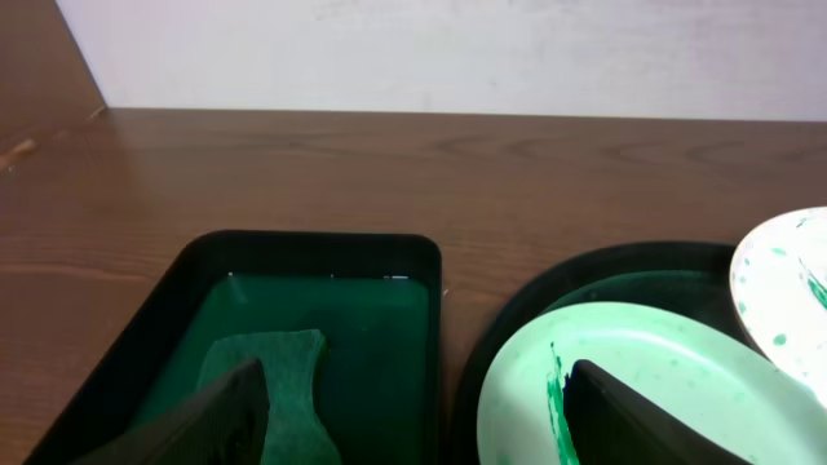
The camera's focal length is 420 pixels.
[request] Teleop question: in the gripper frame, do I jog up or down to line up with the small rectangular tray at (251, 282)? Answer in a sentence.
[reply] For pointing at the small rectangular tray at (251, 282), the required vertical shift in the tool frame is down.
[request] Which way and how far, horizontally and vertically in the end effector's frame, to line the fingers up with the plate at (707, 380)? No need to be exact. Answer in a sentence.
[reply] To line the gripper up with the plate at (707, 380) in its own frame, it should move 174 millimetres to the right and 115 millimetres down.
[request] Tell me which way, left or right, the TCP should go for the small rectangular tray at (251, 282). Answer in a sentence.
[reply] Compared with the jaws, the small rectangular tray at (251, 282) is off to the left.
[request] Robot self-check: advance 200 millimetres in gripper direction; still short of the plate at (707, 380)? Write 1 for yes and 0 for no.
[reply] 0
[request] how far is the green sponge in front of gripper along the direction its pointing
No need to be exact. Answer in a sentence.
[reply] Ignoring sideways offset, the green sponge is ahead of the fingertips along the approach axis by 69 millimetres.
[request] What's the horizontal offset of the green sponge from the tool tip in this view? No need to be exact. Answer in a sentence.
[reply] The lateral shift required before the jaws line up with the green sponge is 57 millimetres to the left.
